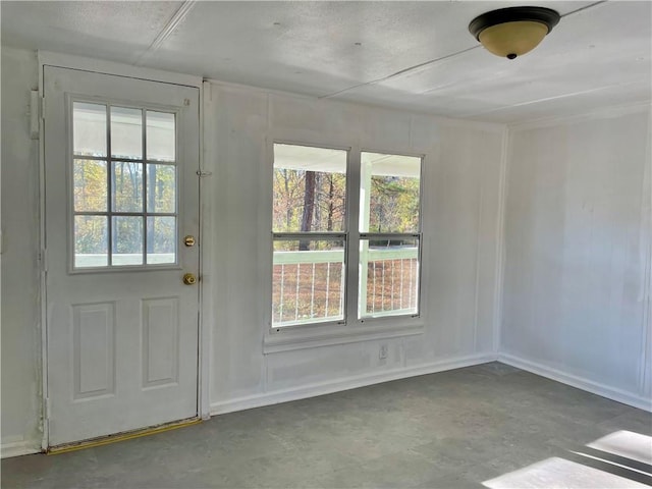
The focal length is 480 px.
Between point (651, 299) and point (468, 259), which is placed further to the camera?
point (468, 259)

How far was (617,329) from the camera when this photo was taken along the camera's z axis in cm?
371

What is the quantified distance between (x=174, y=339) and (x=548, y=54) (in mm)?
2730

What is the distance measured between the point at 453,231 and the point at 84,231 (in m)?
2.98

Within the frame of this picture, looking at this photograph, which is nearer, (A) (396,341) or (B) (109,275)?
(B) (109,275)

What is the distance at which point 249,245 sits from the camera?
3344 mm

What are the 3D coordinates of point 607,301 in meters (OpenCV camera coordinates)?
(2.23, 0.45, 3.78)

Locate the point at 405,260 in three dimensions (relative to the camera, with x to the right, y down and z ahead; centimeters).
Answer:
(69, 14, 413)

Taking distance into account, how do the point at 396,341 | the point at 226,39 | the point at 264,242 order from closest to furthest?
the point at 226,39 < the point at 264,242 < the point at 396,341

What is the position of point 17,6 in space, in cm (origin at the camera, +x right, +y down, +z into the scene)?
(-129, -100, 200)

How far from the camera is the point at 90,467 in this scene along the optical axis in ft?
8.38

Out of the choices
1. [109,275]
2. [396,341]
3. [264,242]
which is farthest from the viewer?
[396,341]

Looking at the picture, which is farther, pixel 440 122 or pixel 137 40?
pixel 440 122

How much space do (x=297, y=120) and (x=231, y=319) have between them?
1.50m

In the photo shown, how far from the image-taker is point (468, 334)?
4465mm

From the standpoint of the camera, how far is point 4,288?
261cm

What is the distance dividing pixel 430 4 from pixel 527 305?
3256 millimetres

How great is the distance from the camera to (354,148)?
12.2ft

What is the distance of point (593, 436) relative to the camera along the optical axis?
3064 mm

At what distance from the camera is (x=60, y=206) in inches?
106

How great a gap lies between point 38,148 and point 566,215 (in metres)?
3.92

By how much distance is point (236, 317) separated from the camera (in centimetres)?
333

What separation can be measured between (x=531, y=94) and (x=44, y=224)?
3213 mm
